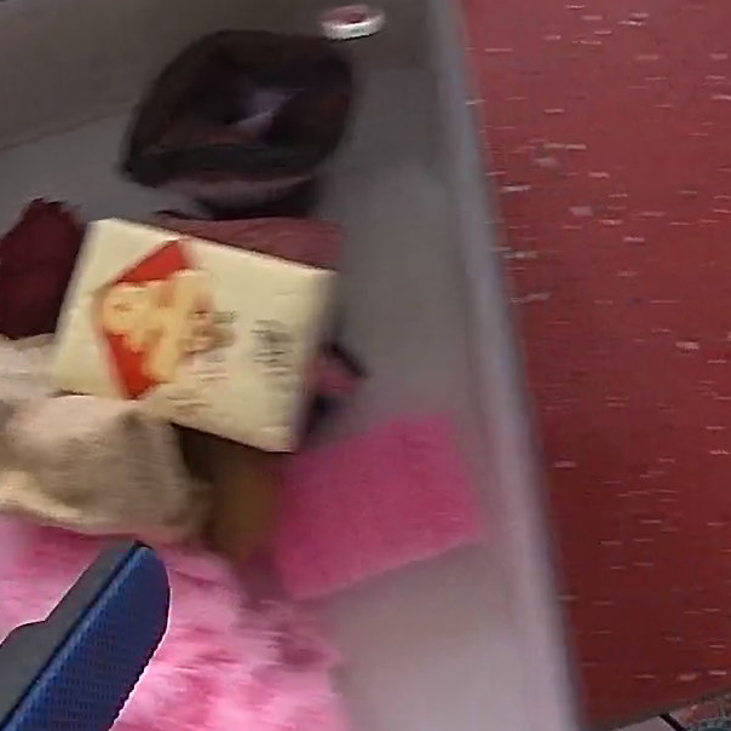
(1) So how long's the pink sponge at x=381, y=500?
Solution: 2.6 inches
(2) Measure the width of the pink sponge at x=381, y=500 from the image.
Solution: 1.8 inches
(3) What distance separates the pink sponge at x=381, y=500 from the camera?
Solution: 9.3 inches
